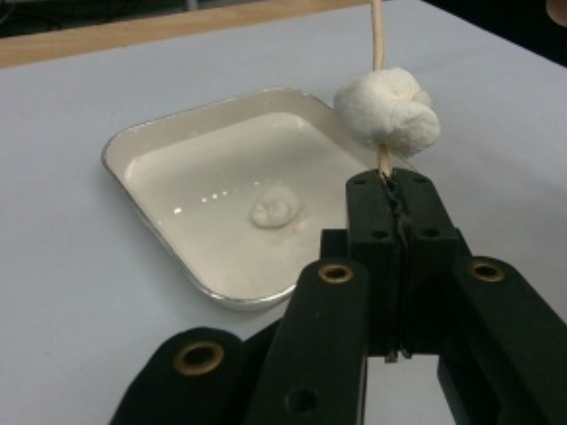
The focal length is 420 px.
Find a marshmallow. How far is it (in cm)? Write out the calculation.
Location: (387, 115)
Endpoints: (367, 74), (408, 155)
Size in the image = √((408 − 367)² + (155 − 74)²) = 91 px
Real size ≈ 2.7 cm
Distance = focal length × real size ÷ size in the image = 420 × 2.7 ÷ 91 = 12.5 cm
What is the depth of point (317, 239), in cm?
23.6
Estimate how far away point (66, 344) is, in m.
0.175
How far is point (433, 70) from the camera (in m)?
0.424
